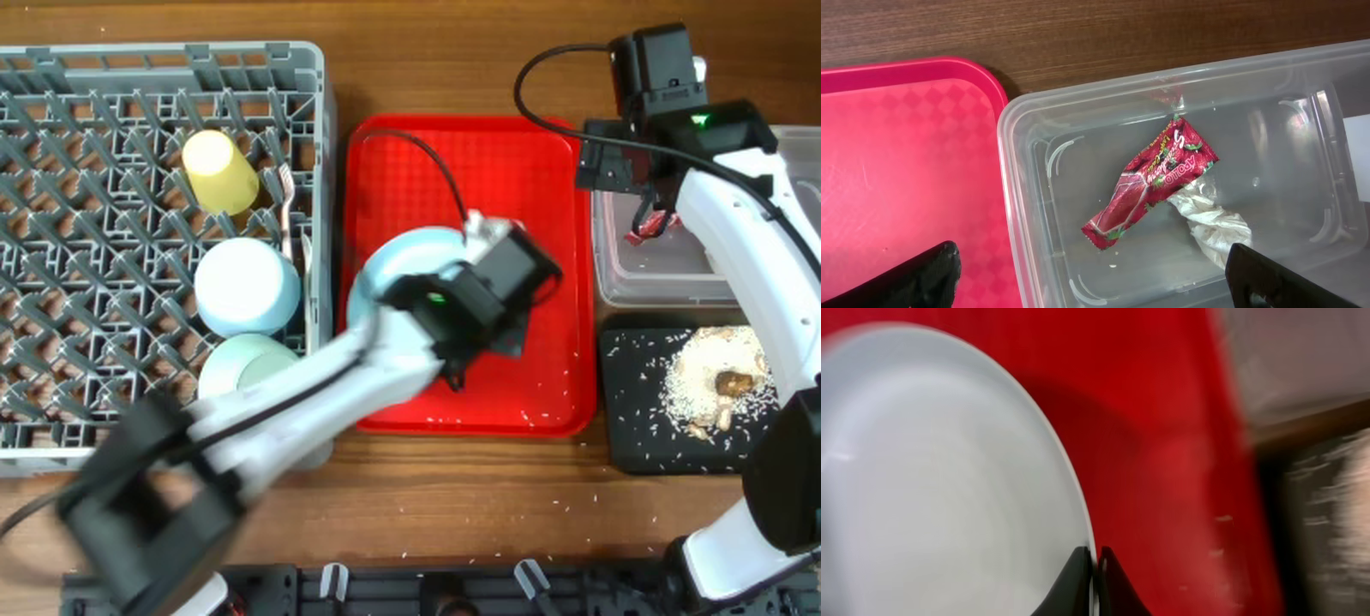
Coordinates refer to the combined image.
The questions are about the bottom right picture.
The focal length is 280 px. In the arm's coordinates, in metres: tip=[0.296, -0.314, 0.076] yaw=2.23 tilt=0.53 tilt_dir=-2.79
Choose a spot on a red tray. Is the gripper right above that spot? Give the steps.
Red tray: pixel (1165, 436)
Spot straight below the gripper: (1071, 521)
Gap right in the image: about 0.062 m
Gap up in the image: about 0.057 m
Image right, in the arm's axes = (cos(yaw), sin(yaw)) = (cos(2.23), sin(2.23)) = (-0.612, 0.790)
Image up, in the arm's axes = (-sin(yaw), cos(yaw)) = (-0.790, -0.612)
Move = gap right * image right + gap up * image up = 0.062 * (-0.612, 0.790) + 0.057 * (-0.790, -0.612) = (-0.083, 0.014) m
Target = tip + move = (0.296, -0.314) + (-0.083, 0.014) = (0.213, -0.300) m
Length of the move = sqrt((-0.083)^2 + 0.014^2) = 0.084 m
Lined up (within 0.02 m)? 0.084 >= 0.02, so no
